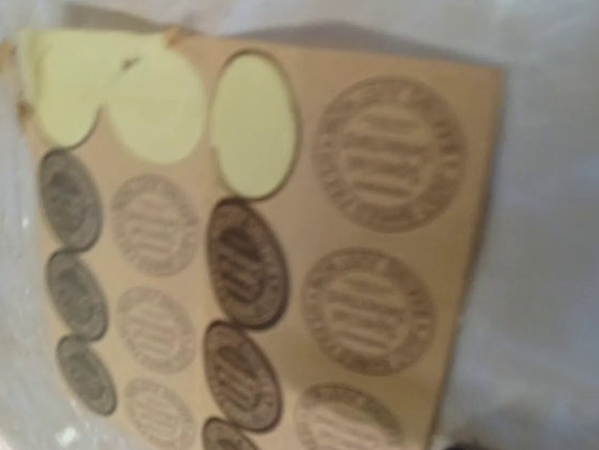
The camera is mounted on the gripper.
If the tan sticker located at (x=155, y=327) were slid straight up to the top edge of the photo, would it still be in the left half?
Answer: Yes.
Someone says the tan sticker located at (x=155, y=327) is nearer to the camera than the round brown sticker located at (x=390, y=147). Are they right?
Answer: No.
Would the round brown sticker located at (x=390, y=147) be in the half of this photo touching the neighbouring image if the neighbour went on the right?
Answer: Yes.
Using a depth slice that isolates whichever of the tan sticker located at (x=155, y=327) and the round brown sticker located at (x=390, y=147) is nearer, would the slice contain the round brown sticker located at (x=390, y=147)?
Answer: Yes.
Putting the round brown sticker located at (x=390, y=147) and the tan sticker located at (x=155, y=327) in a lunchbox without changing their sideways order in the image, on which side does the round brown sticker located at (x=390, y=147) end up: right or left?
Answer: Right.
